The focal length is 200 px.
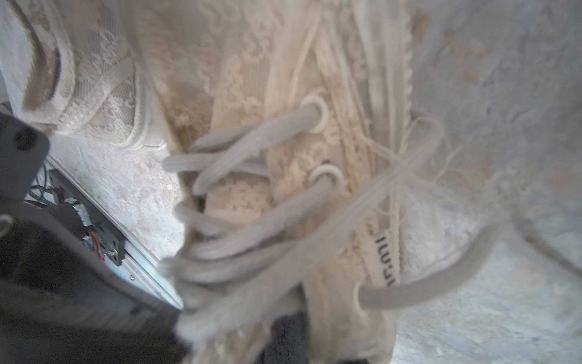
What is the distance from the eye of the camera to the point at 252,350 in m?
0.050

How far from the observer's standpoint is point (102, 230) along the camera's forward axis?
0.332m

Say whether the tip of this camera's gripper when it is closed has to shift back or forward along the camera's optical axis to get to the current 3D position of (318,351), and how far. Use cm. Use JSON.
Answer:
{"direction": "back", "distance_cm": 4.1}

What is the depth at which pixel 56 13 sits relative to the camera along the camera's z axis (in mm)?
98

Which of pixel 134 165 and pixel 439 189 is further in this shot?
pixel 134 165

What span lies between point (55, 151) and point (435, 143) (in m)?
0.537

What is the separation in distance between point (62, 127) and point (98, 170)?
0.725 ft

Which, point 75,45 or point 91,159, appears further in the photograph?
point 91,159

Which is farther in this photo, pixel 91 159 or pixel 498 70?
pixel 91 159

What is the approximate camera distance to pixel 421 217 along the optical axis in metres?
0.127

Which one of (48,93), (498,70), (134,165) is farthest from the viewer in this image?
(134,165)

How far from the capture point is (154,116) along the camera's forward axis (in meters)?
0.151

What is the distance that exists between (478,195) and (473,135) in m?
0.031

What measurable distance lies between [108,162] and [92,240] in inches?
6.00

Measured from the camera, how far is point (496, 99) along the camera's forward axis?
98mm

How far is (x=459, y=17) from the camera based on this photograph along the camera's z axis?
0.096 m

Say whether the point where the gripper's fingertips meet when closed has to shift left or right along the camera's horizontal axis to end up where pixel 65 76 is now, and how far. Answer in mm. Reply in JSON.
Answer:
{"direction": "left", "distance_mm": 118}

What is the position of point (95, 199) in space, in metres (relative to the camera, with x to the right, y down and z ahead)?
(-0.310, 0.010, 0.338)

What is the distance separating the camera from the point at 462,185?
11.3cm

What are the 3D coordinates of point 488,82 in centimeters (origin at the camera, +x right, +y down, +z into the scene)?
(9.8, -4.9, 9.7)

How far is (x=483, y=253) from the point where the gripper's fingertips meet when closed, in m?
0.117

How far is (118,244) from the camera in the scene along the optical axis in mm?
322

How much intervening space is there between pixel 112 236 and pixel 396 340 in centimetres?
39.6

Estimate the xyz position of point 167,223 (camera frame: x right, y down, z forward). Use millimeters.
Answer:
(-146, 37, 260)

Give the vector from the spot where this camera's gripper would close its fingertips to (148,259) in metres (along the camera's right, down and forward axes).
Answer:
(-0.204, 0.043, 0.216)

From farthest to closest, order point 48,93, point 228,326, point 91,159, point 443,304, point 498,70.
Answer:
point 91,159, point 443,304, point 48,93, point 498,70, point 228,326
